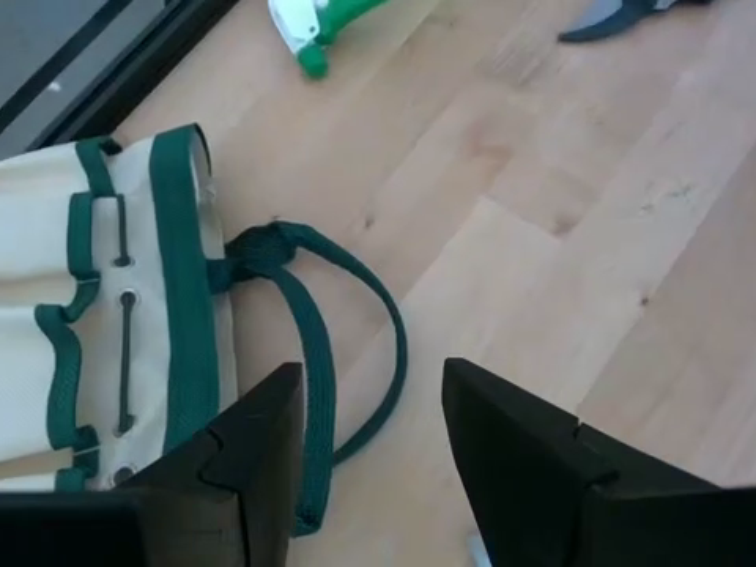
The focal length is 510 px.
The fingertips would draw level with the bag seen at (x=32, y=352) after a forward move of 2.6 in.
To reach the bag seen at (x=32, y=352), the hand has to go left.
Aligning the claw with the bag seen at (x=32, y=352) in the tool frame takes 4.5 in to the left and 1.1 in down.
